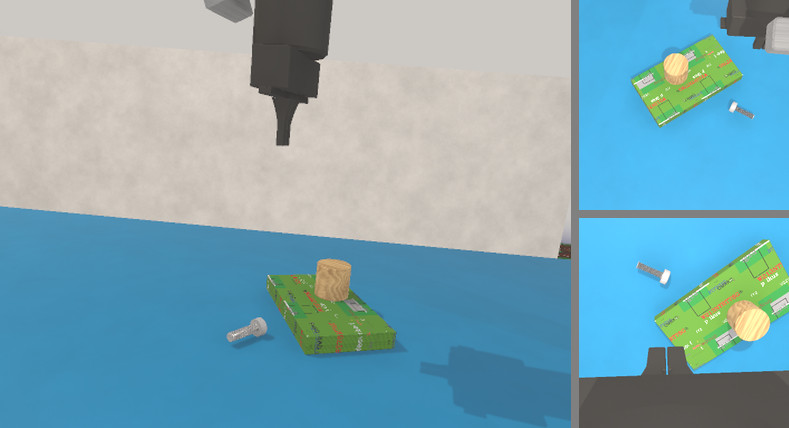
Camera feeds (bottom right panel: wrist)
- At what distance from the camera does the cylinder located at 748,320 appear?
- Its depth is about 288 mm.
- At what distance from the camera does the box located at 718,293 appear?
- Its depth is about 316 mm.
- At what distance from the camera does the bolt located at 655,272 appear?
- Its depth is about 306 mm.
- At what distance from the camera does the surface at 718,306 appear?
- Its depth is about 322 mm.
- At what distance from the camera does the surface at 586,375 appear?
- Its depth is about 364 mm.
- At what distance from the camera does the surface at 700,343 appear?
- Its depth is about 339 mm.
